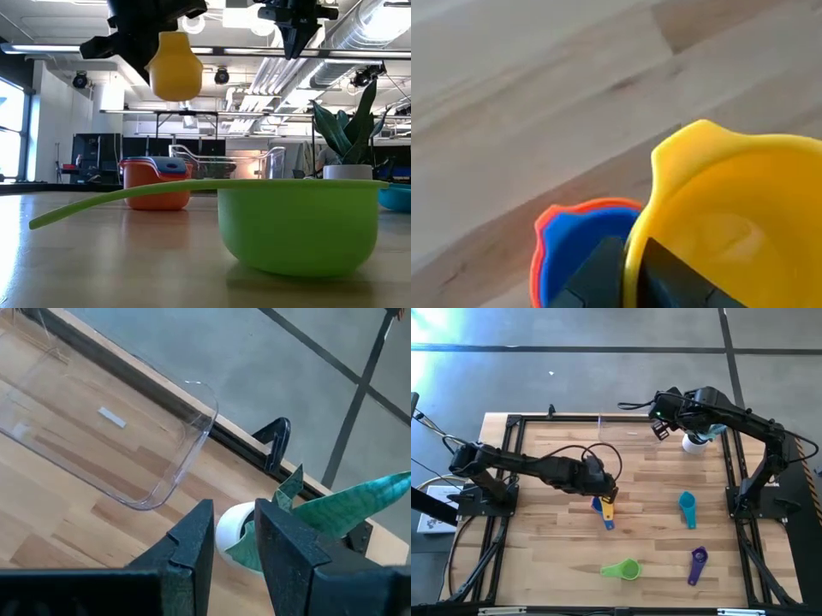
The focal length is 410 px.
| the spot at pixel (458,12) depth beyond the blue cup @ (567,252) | 0.066 metres. |
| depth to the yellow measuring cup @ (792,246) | 0.131 metres. |
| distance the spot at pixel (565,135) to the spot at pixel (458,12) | 0.106 metres. |
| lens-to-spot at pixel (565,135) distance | 0.268 metres. |
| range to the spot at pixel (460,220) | 0.246 metres. |
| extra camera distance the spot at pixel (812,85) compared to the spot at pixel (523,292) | 0.066 metres. |
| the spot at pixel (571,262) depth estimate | 0.200 metres. |
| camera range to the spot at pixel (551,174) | 0.262 metres. |
